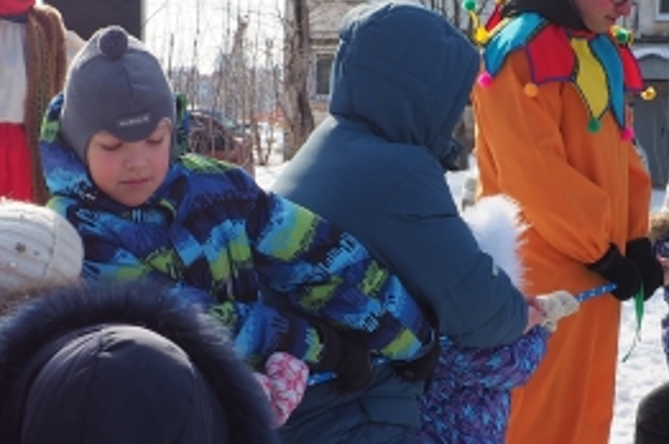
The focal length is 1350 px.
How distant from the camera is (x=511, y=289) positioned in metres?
3.05

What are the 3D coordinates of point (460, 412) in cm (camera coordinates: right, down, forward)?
(32, 48, 336)

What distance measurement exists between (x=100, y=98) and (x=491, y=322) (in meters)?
0.98

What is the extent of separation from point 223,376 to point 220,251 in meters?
0.80

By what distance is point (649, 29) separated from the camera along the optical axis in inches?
1292

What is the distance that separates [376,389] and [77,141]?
80cm

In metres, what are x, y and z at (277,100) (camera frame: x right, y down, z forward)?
(-0.53, -1.15, 13.10)

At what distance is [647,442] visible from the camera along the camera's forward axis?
15.5 ft

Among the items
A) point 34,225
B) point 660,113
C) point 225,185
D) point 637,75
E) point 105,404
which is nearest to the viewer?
point 105,404

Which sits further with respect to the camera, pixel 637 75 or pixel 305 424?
pixel 637 75

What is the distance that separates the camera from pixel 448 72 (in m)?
2.99

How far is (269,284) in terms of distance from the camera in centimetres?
281

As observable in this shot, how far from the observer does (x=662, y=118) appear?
28027 mm

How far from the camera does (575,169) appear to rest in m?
4.13

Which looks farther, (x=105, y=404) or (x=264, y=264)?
(x=264, y=264)

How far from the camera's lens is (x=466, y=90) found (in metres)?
3.05

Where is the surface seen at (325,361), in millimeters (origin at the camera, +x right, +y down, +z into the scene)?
(-18, 282, 2749)

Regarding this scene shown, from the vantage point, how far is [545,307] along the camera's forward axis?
11.1 ft

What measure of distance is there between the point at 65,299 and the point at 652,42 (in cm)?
3218

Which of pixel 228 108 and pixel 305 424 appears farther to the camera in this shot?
pixel 228 108

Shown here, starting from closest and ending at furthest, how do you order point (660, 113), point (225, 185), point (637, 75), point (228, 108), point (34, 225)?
point (34, 225) < point (225, 185) < point (637, 75) < point (228, 108) < point (660, 113)

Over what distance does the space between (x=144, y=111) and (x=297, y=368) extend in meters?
0.58

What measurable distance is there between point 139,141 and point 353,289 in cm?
53
